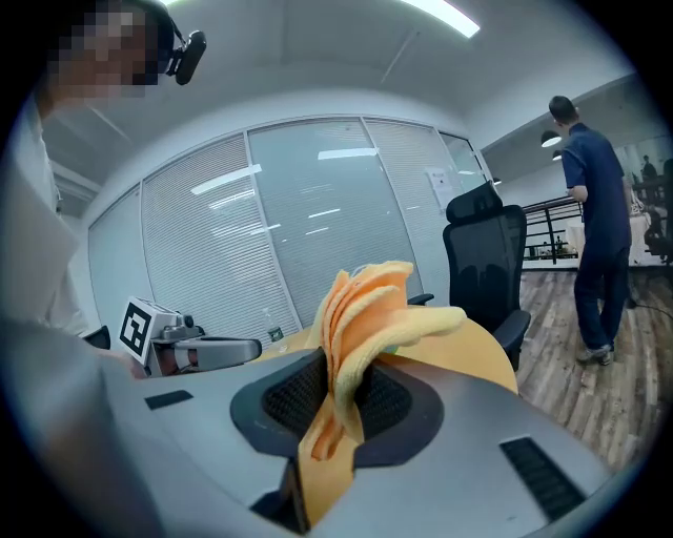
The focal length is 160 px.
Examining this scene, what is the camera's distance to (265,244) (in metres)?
1.06

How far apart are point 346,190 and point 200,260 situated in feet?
4.08

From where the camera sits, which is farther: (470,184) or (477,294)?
(470,184)

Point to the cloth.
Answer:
(368, 316)

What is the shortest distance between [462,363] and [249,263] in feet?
4.01

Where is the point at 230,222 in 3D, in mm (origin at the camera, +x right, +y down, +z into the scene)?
(-781, -339, 1003)

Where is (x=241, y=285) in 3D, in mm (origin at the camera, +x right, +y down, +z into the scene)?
(-683, 117, 1016)

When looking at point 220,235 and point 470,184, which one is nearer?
point 220,235

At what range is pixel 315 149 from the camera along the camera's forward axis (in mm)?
1149

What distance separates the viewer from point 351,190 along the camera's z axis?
1215 mm

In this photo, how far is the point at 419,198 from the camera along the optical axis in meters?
1.38

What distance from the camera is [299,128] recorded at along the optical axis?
1.11 meters

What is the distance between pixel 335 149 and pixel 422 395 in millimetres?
1576

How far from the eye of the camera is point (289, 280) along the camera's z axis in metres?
1.10

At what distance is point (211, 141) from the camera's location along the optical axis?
37.07 inches

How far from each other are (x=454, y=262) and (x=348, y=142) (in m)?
1.32

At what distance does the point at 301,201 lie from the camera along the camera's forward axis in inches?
44.15

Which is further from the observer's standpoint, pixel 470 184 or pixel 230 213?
pixel 470 184
